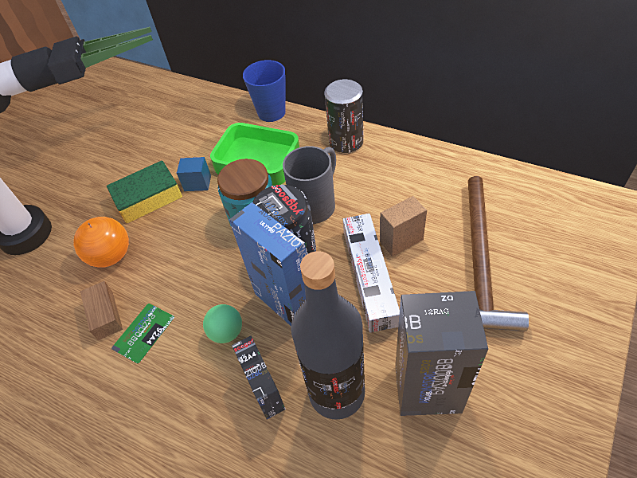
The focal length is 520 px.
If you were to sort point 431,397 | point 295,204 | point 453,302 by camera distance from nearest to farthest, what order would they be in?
point 453,302 < point 431,397 < point 295,204

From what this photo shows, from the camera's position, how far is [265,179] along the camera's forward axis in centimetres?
80.1

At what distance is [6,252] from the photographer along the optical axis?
0.88 m

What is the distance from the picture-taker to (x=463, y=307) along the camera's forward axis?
0.54m

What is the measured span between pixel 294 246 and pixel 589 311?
44.0cm

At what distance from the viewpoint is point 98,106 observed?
1.12 meters

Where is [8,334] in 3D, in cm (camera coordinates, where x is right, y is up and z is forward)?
(-47.6, -14.6, 79.3)

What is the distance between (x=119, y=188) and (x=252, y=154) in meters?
0.25

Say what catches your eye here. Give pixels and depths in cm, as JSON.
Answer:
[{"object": "block", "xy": [193, 174], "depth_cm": 90.7}, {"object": "hammer", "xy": [484, 266], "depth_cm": 76.3}, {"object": "ball", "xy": [222, 323], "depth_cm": 71.3}, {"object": "card", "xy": [142, 333], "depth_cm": 77.3}]

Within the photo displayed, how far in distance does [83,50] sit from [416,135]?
0.61m

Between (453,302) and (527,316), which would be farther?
(527,316)

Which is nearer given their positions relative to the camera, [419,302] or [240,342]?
[419,302]

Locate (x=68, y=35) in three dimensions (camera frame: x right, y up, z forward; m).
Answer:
(-0.608, 0.494, 1.254)

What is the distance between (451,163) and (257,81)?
41.4 cm

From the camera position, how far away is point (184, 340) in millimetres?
760

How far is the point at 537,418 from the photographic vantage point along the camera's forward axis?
0.65 m

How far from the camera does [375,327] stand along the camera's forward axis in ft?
2.40

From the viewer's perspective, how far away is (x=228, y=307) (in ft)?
2.40
